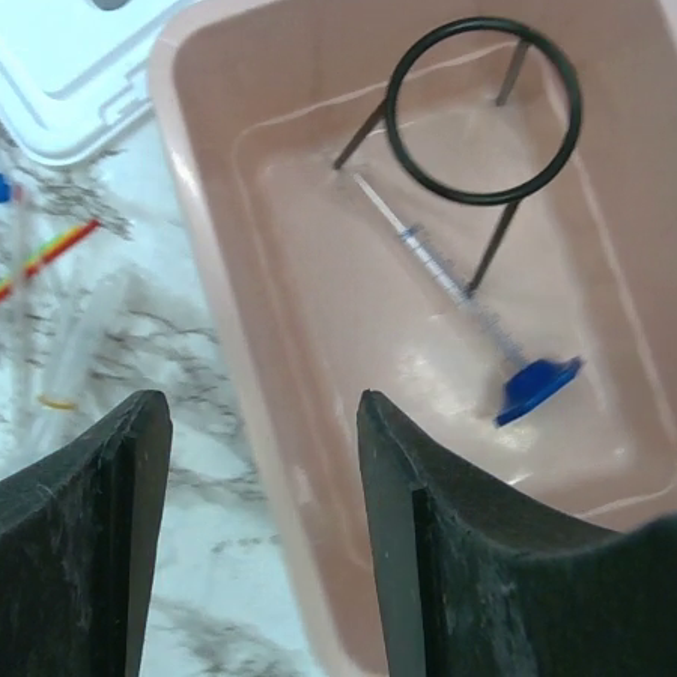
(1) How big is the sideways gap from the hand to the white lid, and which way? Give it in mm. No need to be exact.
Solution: left by 142 millimeters
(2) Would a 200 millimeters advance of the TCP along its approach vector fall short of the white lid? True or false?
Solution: true
